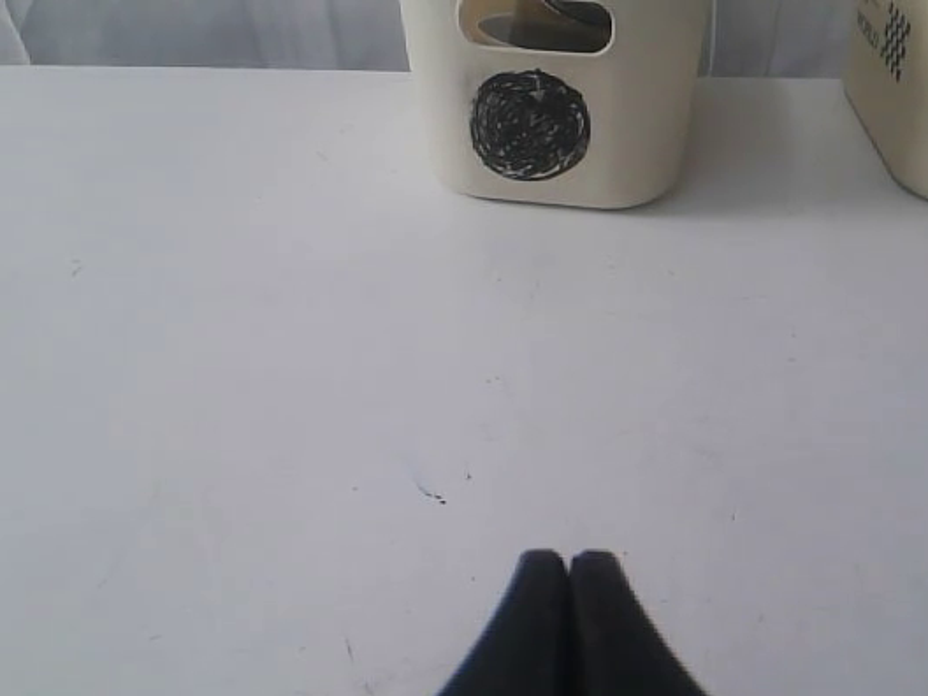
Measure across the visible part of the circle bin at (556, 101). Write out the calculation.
Physical size ≈ 14.7 cm
Edges: (422, 104), (689, 104)
Size in the image = 689 − 422 = 267 px
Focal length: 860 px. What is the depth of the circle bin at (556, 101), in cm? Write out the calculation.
Distance from the camera = focal length × physical size ÷ size in the image = 860 × 14.7 ÷ 267 = 47.3 cm
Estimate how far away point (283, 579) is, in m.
0.296
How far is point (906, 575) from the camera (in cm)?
30.4
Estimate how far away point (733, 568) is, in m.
0.304
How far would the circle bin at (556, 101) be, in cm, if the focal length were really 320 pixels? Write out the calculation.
Distance from the camera = focal length × physical size ÷ size in the image = 320 × 14.7 ÷ 267 = 17.6 cm
